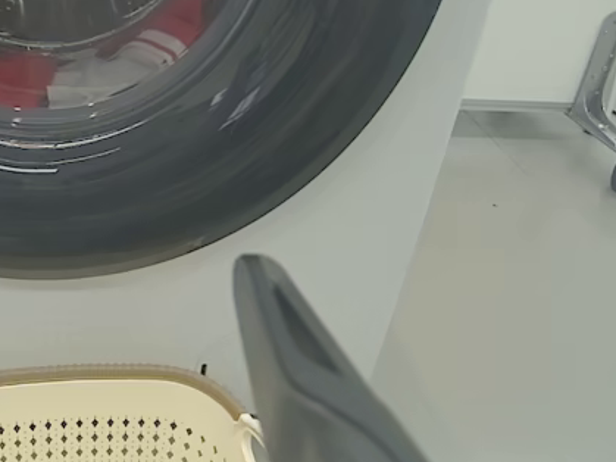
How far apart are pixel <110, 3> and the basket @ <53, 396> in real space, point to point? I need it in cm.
about 27.0 centimetres
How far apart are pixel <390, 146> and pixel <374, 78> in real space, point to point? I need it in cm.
about 7.4 centimetres
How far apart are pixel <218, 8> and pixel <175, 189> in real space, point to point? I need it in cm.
about 12.2 centimetres
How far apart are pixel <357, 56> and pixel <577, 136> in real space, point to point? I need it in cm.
about 112.8 centimetres
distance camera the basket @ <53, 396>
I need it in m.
about 0.474 metres
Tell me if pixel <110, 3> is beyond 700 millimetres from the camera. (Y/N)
N
